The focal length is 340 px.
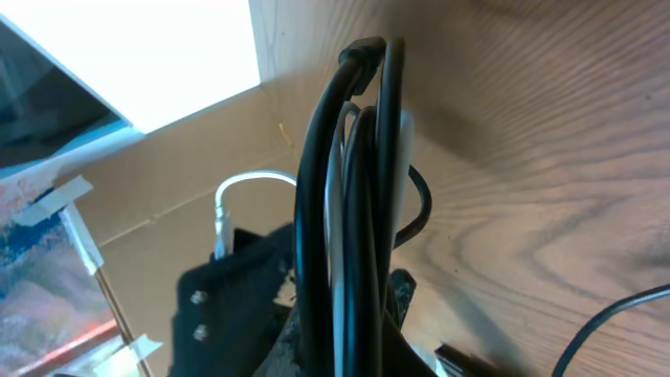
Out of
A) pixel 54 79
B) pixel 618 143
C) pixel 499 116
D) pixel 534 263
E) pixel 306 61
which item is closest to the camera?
pixel 618 143

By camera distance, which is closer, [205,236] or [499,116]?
[499,116]

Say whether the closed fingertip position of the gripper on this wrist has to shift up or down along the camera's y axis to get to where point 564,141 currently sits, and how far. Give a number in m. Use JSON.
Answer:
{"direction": "up", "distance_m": 0.059}

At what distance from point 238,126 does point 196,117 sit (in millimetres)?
117

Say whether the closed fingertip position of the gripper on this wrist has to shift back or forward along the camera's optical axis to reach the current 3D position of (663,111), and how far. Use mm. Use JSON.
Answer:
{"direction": "forward", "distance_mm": 43}

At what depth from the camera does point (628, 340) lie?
21.0 centimetres

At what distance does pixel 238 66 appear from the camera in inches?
33.95

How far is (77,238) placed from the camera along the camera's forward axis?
843 millimetres

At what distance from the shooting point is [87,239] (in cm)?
84.7

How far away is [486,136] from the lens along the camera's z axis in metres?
0.238

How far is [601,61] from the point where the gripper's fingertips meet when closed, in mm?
159

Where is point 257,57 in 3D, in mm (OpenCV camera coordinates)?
(-184, -320, 834)

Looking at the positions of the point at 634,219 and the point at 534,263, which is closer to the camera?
the point at 634,219

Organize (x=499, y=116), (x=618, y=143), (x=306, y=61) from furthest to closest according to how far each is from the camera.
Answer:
(x=306, y=61) > (x=499, y=116) > (x=618, y=143)

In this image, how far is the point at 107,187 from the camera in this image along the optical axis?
0.876 meters

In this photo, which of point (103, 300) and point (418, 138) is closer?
point (418, 138)

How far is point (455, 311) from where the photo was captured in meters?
0.453

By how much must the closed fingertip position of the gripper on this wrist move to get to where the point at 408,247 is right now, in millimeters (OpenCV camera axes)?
(113, 54, 402)

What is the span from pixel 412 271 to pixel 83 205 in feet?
2.731

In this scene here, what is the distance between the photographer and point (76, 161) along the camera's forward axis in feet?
2.865

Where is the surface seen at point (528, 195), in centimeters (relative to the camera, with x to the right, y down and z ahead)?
(13.3, 0.6, 22.8)

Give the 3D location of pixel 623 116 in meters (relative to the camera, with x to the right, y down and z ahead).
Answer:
(0.131, -0.032, 0.151)

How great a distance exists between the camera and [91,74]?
2.152 feet

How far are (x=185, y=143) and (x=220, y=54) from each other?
274 millimetres

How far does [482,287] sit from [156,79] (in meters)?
0.768

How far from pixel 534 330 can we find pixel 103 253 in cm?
93.4

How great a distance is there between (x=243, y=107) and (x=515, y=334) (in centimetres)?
86.1
